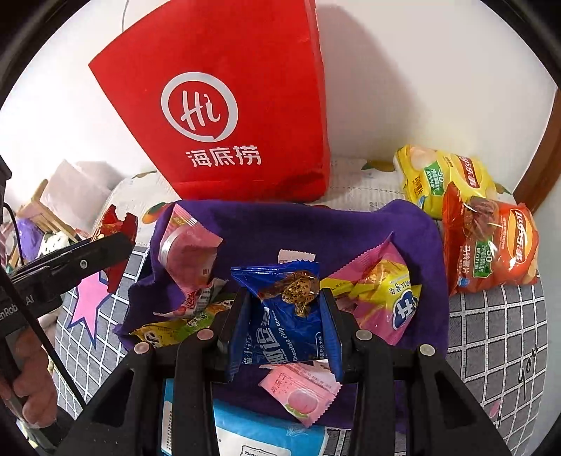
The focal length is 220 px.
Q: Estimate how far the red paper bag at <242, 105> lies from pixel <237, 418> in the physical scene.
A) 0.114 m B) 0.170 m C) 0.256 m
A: C)
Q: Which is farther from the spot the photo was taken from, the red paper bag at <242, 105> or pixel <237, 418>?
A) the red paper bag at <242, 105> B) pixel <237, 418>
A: A)
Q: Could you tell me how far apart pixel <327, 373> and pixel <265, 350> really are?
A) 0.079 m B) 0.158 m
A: A)
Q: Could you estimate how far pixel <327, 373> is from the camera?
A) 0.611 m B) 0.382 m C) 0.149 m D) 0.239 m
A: C)
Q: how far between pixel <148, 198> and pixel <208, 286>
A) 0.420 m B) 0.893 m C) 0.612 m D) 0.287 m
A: D)
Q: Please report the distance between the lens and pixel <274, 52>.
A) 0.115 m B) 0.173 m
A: A)
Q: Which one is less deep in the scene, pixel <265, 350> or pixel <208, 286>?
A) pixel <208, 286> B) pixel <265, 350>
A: B)
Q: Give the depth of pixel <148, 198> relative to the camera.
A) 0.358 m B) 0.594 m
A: A)
